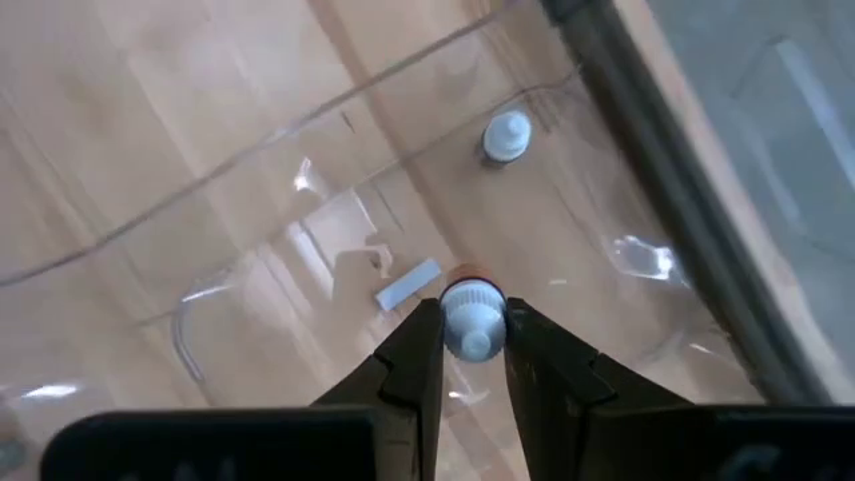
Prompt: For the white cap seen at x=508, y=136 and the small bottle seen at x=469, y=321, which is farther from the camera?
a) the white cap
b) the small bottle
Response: a

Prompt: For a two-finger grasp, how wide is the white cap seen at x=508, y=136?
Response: 2.1 cm

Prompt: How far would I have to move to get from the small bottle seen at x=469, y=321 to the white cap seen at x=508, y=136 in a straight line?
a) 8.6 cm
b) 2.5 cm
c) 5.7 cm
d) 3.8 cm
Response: a

